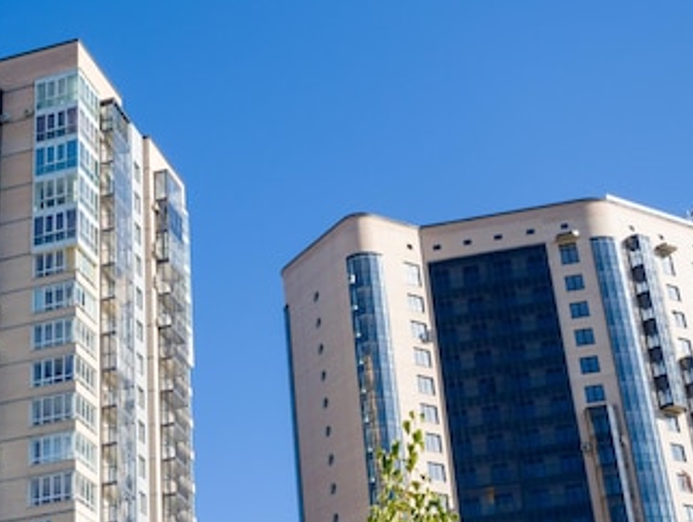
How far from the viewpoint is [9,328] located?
258 ft

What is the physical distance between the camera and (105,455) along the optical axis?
7718 cm

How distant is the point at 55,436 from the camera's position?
74.0 meters

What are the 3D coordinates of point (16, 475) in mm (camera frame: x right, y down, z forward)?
(-18649, 12133, 73658)

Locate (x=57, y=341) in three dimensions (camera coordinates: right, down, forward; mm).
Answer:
(-16945, 4715, 76752)

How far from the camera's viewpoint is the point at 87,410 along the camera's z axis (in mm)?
76262

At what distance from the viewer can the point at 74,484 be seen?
72479 millimetres

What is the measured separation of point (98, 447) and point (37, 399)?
4.57 m

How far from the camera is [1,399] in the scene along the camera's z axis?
250 feet

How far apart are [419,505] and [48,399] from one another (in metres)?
55.6

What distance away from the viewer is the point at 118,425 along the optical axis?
7813cm

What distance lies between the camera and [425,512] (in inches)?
899

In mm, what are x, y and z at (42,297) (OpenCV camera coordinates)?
(-18250, 2224, 78553)

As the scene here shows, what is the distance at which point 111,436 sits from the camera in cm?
7773
